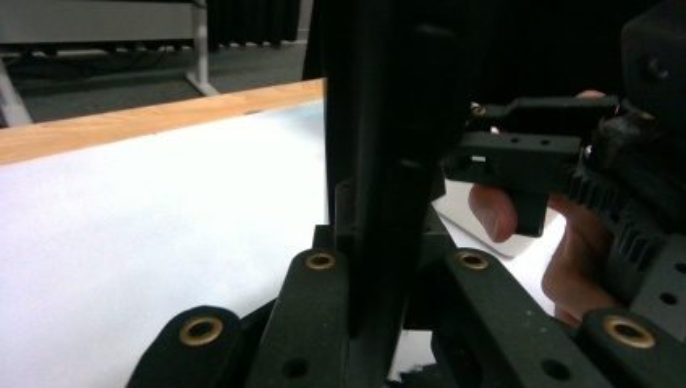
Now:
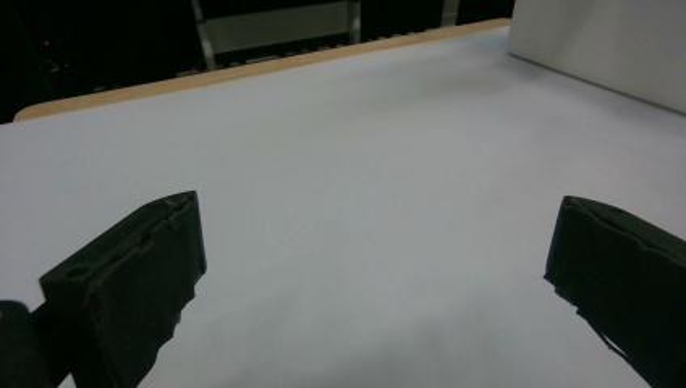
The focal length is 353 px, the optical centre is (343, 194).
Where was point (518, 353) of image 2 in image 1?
out of view
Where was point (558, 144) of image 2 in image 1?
hidden
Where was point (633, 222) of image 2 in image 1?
on the gripper
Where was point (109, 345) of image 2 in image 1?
on the gripper
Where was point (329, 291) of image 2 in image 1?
out of view
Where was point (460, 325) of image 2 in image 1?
out of view
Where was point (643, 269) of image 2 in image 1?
on the gripper
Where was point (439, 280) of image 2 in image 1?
out of view
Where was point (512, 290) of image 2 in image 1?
out of view
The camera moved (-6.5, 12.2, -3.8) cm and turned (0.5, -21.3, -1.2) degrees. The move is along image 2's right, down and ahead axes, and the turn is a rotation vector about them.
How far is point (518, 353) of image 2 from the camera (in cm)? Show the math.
In image 1: out of view, so can't triangulate
Depth ≈ 16.0 cm
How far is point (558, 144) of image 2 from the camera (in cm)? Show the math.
In image 1: hidden, so can't triangulate
Depth ≈ 29.6 cm
